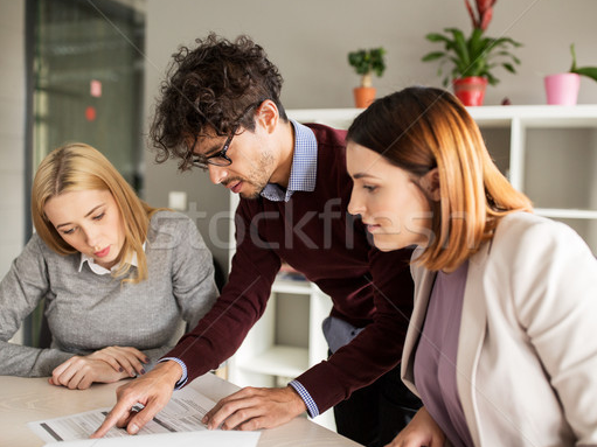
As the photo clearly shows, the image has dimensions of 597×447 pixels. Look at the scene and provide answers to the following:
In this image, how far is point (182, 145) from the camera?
1135mm

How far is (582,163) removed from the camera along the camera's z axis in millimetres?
2127

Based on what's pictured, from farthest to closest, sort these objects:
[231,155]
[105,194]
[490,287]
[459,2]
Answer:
1. [459,2]
2. [105,194]
3. [231,155]
4. [490,287]

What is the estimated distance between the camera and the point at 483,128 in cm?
216

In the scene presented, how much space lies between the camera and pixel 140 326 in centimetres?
140

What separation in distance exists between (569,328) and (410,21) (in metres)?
2.00

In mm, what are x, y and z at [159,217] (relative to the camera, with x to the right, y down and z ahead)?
(-404, -17, 1522)

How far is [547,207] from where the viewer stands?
7.13 feet

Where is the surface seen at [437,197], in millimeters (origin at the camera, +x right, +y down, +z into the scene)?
(220, -41, 817)

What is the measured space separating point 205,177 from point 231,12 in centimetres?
87

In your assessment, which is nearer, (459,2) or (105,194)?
(105,194)

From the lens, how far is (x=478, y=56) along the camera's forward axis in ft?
6.66

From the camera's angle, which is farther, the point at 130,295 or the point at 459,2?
the point at 459,2

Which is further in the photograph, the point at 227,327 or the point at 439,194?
the point at 227,327

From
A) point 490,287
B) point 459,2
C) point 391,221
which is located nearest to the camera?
point 490,287

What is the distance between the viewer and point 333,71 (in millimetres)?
2509

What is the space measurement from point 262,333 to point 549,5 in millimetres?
1926

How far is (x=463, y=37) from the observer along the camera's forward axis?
80.4 inches

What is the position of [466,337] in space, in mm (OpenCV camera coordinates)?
(237, 162, 726)

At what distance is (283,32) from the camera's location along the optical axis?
8.48ft

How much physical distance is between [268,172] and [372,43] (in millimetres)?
1503

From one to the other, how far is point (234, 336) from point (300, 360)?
1351mm

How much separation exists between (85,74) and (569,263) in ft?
10.5
